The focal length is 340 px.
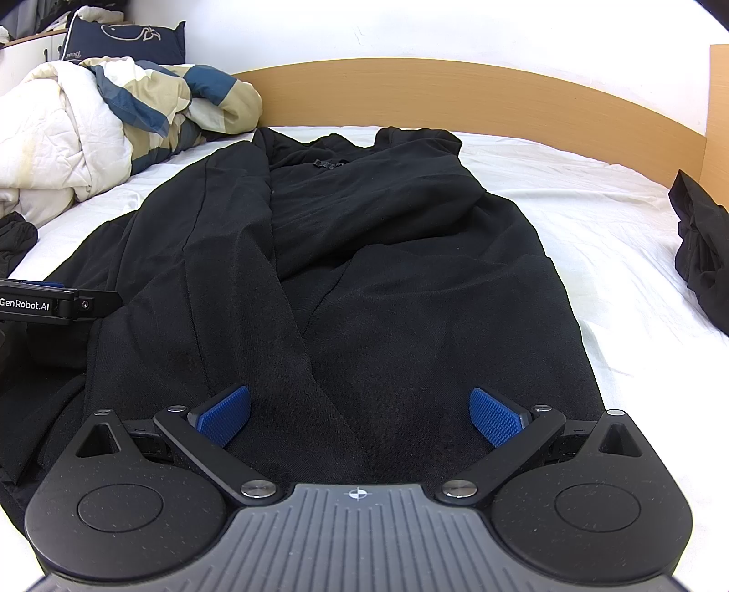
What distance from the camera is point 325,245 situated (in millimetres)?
214

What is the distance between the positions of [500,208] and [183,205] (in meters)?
0.283

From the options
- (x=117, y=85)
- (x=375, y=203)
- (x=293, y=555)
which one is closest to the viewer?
(x=293, y=555)

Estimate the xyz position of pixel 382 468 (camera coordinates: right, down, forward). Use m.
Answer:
(0.008, 0.059, 0.117)

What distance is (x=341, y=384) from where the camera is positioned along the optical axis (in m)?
0.147

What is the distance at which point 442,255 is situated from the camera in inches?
9.11

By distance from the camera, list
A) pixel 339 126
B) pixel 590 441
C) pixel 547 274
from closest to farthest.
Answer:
1. pixel 590 441
2. pixel 547 274
3. pixel 339 126

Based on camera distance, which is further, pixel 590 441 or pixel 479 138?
pixel 479 138

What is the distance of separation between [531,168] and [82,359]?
2.161ft

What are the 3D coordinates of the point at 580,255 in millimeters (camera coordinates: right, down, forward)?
(208, -52, 268)

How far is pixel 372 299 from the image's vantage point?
0.598ft

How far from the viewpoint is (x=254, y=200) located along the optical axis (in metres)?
0.255

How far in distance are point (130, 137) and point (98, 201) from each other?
0.183 m

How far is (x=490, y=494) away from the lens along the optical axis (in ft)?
0.180

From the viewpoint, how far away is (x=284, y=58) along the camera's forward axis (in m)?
0.782

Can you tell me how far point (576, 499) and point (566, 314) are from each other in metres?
0.145

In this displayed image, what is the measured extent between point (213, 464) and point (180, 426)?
0.019 metres

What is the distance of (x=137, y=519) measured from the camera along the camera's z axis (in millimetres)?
41

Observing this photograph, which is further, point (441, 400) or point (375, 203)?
point (375, 203)

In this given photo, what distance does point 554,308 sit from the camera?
0.170m

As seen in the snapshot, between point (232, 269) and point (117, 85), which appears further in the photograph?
point (117, 85)

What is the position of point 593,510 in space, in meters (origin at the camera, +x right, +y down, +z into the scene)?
(0.043, 0.037, 0.043)

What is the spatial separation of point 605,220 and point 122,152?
90.0cm
